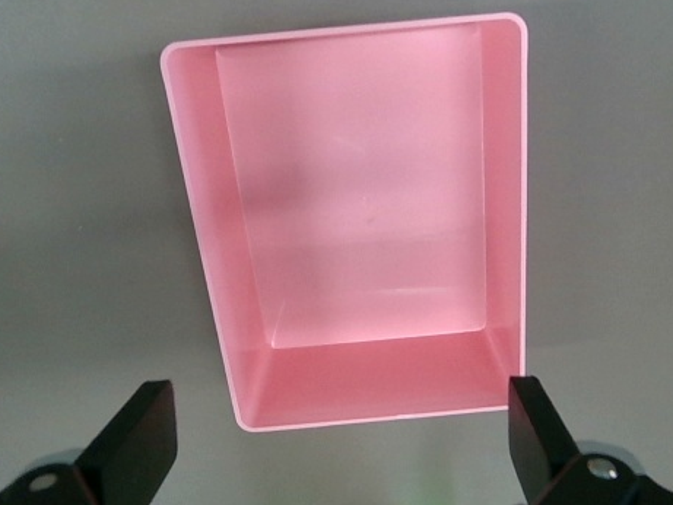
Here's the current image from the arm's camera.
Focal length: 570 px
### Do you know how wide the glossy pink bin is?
243 mm

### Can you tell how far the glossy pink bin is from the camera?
494 mm

